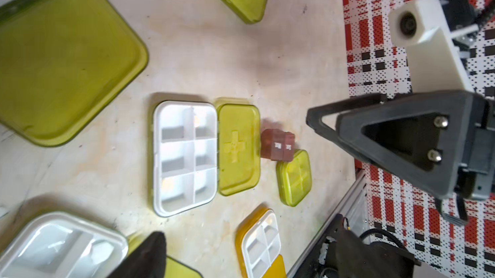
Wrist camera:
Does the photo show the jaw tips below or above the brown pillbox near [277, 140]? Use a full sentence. The jaw tips appear below the brown pillbox near [277, 140] in the photo.
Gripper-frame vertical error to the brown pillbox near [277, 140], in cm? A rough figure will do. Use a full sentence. The TCP, moving up or down in the gripper's frame to center on the brown pillbox near [277, 140], needs to go 8 cm down.
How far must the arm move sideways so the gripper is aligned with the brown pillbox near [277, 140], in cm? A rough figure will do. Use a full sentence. For the fingers to line up with the brown pillbox near [277, 140], the hand should shift 4 cm right.
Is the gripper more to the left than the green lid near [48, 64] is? No
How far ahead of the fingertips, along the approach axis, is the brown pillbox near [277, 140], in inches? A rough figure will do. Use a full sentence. Depth-wise, along the approach, the brown pillbox near [277, 140] lies in front of the fingers by 8 in.
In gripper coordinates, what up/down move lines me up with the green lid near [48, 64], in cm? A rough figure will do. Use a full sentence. The TCP, moving up or down in gripper coordinates to center on the green lid near [48, 64], needs to go 5 cm up.
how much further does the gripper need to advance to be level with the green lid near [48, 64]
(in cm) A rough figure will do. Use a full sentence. For the fingertips to be even with the green lid near [48, 64], the arm must advance 8 cm.
